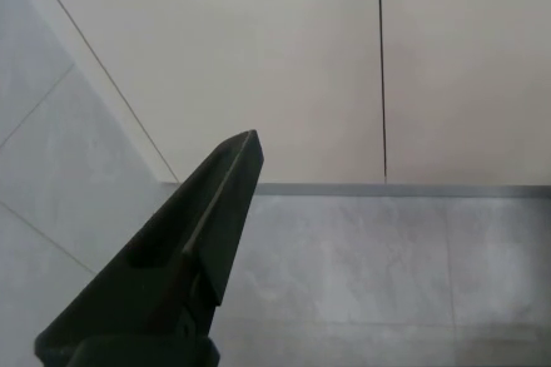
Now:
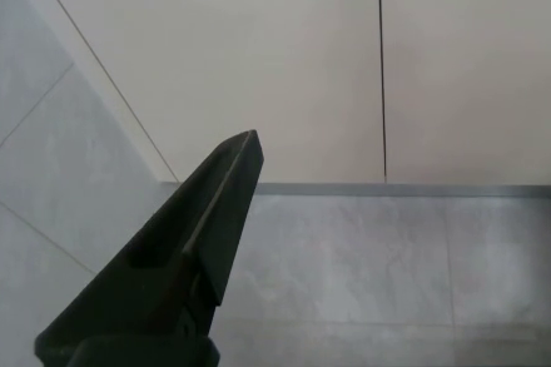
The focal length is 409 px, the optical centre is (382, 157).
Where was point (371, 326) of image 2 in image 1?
[371, 326]
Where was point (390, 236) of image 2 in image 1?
[390, 236]
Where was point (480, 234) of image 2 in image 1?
[480, 235]
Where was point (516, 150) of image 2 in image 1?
[516, 151]
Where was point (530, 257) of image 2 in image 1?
[530, 257]
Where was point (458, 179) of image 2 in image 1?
[458, 180]
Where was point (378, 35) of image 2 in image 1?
[378, 36]
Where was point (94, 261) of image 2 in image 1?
[95, 261]
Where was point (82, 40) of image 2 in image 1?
[82, 41]
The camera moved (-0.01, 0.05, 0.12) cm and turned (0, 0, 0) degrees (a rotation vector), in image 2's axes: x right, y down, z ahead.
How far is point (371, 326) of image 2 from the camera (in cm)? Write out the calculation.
Match in image 1: (371, 326)
Lens distortion: small
Without the rotation = (371, 326) rotated by (0, 0, 0) degrees = (371, 326)
Parallax in x = 371 - 371 = 0 px, too small to triangulate
Depth ≈ 66.8 cm
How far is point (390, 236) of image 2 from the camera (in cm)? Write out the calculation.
Match in image 1: (390, 236)
Lens distortion: small
Without the rotation = (390, 236) rotated by (0, 0, 0) degrees = (390, 236)
Parallax in x = 390 - 390 = 0 px, too small to triangulate
Depth ≈ 77.9 cm
